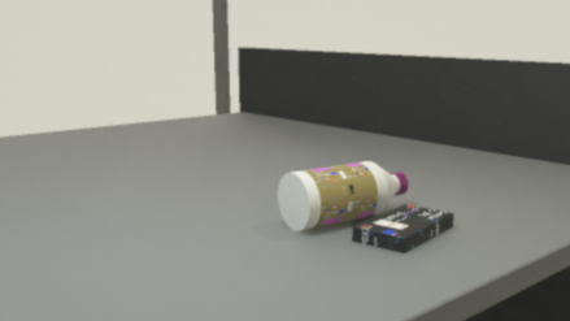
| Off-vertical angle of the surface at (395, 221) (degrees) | 90 |
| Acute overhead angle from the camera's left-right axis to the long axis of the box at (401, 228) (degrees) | 50 |
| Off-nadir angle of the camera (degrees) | 78 |
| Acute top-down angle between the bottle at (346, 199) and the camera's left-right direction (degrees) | 32 |
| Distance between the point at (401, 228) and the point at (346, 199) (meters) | 0.08 |
